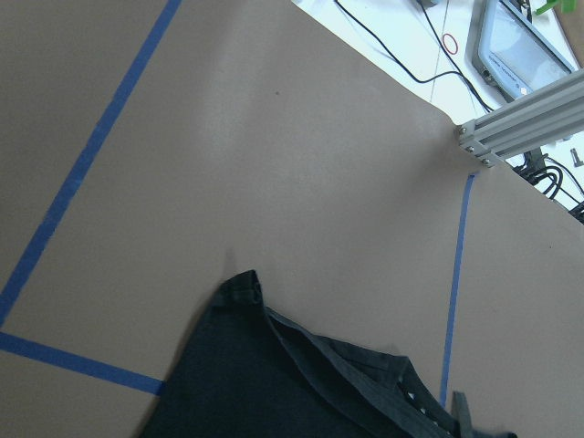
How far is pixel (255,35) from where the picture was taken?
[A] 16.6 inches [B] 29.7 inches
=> [A]
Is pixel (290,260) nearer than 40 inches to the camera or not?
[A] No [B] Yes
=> [B]
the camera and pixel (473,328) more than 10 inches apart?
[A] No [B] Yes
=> [B]
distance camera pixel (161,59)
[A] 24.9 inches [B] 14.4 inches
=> [B]
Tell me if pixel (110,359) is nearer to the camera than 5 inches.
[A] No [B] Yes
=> [A]
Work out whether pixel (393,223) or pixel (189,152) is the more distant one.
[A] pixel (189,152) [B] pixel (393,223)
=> [B]
